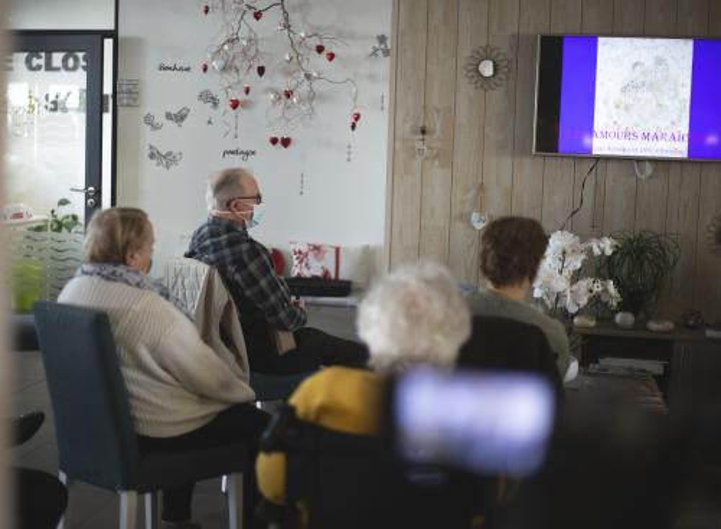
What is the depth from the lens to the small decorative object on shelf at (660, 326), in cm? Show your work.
Edge pixels: (645, 325), (675, 325)
Real size parallel to the image plane ≈ 14.0 cm
Apparent size = 675 − 645 = 30 px
Focal length ≈ 990 px
Depth = focal length × real size / apparent size = 990 × 14.0 / 30 = 462.0 cm
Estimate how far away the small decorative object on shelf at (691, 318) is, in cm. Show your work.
Edge pixels: (681, 319), (703, 319)
Real size parallel to the image plane ≈ 10.7 cm
Apparent size = 703 − 681 = 22 px
Depth = focal length × real size / apparent size = 990 × 10.7 / 22 = 481.5 cm
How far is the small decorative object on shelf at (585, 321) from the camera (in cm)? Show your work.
Edge pixels: (573, 321), (596, 321)
Real size parallel to the image plane ≈ 11.2 cm
Apparent size = 596 − 573 = 23 px
Depth = focal length × real size / apparent size = 990 × 11.2 / 23 = 482.1 cm
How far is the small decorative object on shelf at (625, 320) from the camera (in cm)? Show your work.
Edge pixels: (613, 319), (635, 319)
Real size parallel to the image plane ≈ 10.3 cm
Apparent size = 635 − 613 = 22 px
Depth = focal length × real size / apparent size = 990 × 10.3 / 22 = 463.5 cm
